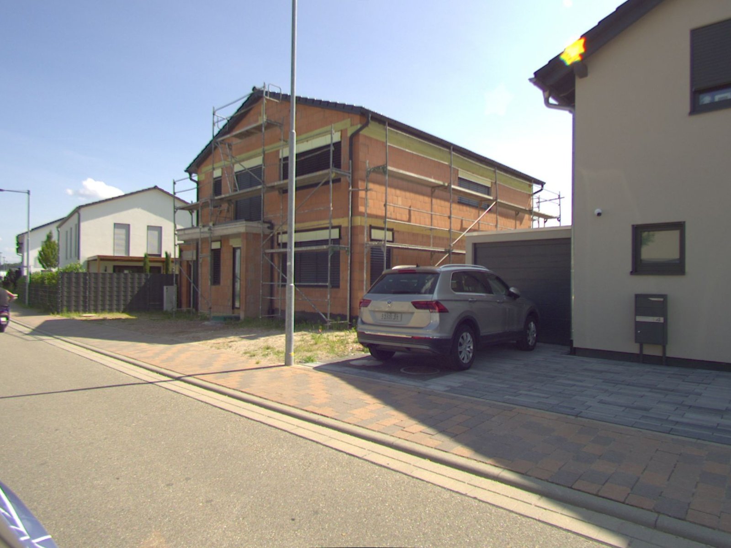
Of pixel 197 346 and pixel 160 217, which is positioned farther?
pixel 160 217

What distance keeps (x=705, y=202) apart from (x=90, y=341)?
1306cm

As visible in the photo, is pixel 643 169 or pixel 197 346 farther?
pixel 197 346

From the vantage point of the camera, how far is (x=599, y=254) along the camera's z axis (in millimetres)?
8422

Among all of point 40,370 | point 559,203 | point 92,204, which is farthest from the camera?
point 92,204

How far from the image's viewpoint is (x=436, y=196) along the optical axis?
15.4m

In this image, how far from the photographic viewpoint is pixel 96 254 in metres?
29.0

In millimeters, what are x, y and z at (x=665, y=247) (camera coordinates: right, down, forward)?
(5228, -444, 7942)

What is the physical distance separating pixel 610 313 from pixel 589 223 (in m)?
1.68

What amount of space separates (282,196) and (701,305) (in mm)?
11357

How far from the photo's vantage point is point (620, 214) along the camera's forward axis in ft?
26.9

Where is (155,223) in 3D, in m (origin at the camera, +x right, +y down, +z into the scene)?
(-14.39, -3.38, 31.19)

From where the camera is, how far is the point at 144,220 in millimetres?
30731

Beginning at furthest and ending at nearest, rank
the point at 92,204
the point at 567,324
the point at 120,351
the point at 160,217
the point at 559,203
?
the point at 160,217
the point at 92,204
the point at 559,203
the point at 567,324
the point at 120,351

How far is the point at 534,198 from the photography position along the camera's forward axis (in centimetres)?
2185

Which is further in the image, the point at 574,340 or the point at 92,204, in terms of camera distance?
the point at 92,204

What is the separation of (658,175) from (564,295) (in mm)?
3073

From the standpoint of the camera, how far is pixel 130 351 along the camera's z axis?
31.1 ft

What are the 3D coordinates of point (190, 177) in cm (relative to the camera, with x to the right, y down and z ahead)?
(-748, -399, 1943)

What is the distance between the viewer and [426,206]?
49.3ft

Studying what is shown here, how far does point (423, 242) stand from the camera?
14851mm

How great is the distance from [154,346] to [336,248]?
494 cm

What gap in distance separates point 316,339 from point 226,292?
8.28 metres
